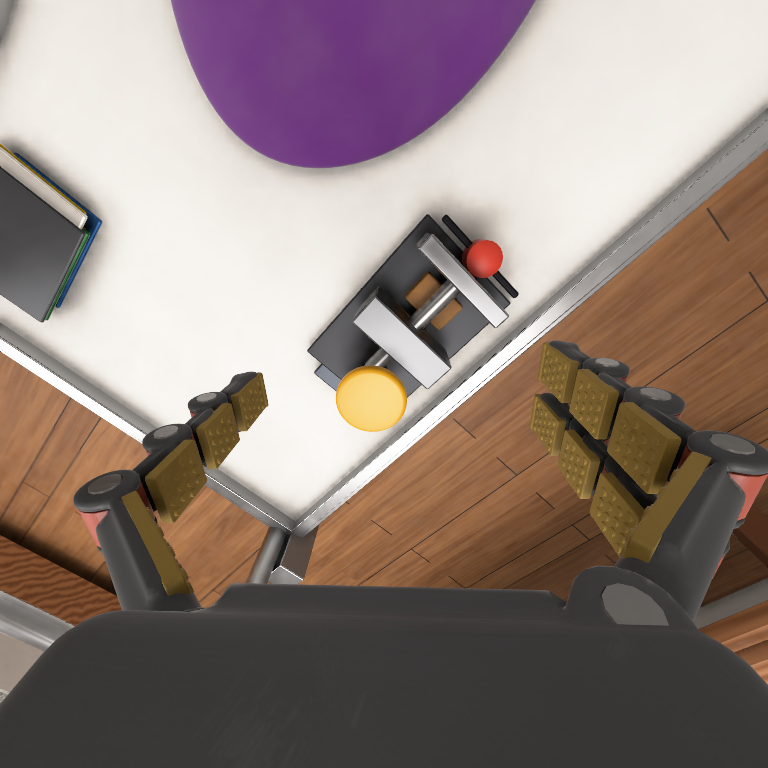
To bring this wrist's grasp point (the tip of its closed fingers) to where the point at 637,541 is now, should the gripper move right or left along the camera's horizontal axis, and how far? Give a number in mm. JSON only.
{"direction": "right", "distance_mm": 37}

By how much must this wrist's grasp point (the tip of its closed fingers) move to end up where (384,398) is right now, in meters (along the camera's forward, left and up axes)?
(0.117, 0.006, -0.010)

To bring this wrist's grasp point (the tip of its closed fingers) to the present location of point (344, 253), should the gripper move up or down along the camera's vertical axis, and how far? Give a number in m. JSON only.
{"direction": "up", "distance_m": 0.122}

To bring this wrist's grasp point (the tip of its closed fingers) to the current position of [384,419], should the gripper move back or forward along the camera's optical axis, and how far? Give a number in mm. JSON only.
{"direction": "forward", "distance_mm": 125}

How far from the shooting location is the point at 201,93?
27.5 centimetres

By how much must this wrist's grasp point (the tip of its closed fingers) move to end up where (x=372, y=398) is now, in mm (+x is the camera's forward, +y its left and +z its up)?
(117, 16, -10)

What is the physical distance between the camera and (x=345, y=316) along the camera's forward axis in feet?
1.09

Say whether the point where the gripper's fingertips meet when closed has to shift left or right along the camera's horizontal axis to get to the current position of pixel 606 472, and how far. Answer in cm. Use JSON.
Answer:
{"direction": "right", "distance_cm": 6.9}

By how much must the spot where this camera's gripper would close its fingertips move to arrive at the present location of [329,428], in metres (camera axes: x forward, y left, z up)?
(0.231, 0.069, -0.050)

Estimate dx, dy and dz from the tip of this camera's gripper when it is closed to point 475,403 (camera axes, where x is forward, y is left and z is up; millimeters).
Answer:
(1160, -343, -73)

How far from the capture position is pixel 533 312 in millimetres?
331

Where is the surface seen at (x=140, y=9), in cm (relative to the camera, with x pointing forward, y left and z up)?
(25.6, 18.0, 27.6)

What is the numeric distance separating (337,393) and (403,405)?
0.06m

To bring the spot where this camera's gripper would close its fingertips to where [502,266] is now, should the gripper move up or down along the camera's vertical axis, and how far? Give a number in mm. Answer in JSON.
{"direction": "up", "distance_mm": 109}

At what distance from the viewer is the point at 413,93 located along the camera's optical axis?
25.3 cm

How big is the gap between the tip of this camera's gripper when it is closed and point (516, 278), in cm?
21.5

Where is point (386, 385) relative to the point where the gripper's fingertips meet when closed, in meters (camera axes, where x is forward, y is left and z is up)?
(0.112, 0.005, 0.000)

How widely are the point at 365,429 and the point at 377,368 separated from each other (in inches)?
2.22

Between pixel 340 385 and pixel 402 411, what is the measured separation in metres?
0.06

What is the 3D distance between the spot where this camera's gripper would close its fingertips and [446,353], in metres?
0.17
